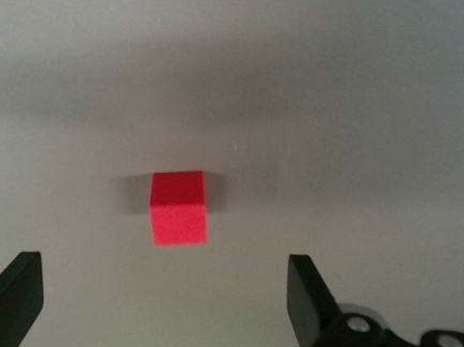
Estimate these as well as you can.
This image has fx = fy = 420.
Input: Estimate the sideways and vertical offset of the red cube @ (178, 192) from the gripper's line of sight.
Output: right: 1 mm, then up: 8 mm
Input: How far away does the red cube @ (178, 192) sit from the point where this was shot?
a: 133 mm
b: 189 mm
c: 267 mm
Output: c: 267 mm
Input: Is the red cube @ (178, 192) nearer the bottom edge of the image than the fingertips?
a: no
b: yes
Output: a: no
